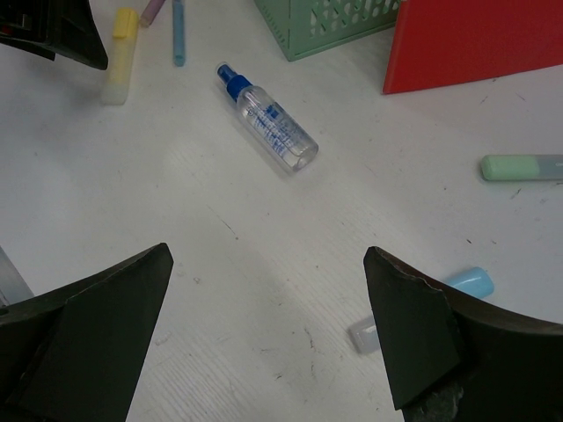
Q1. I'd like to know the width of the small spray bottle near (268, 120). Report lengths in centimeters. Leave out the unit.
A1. 3.7

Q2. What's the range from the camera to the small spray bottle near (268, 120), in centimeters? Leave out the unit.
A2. 31.1

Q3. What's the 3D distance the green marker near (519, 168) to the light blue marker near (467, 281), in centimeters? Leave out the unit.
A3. 11.9

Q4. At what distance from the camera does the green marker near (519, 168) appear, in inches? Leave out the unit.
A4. 11.9

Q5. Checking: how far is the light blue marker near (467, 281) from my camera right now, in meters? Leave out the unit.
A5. 0.269

